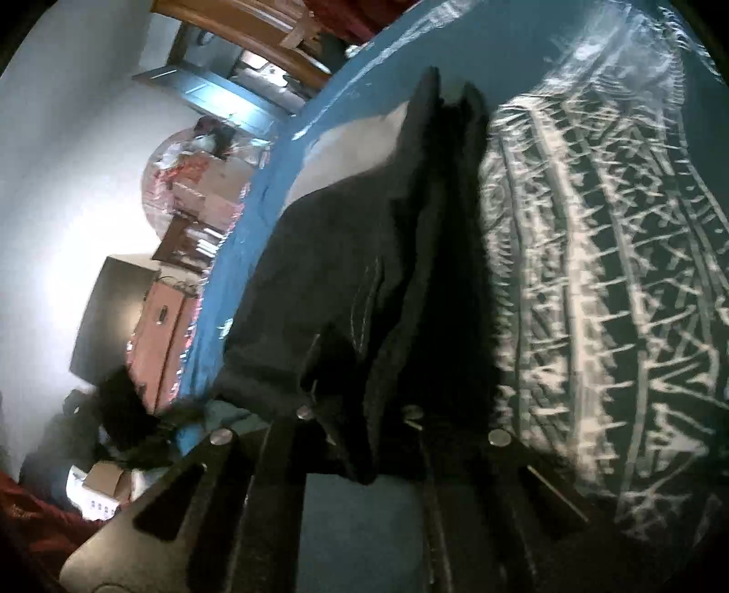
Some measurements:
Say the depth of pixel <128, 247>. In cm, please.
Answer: 154.6
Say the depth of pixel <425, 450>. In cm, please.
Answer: 7.2
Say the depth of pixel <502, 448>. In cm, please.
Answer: 6.9
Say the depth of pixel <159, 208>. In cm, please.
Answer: 164.3
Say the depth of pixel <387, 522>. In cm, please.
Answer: 9.8
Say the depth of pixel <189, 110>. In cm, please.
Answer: 216.2
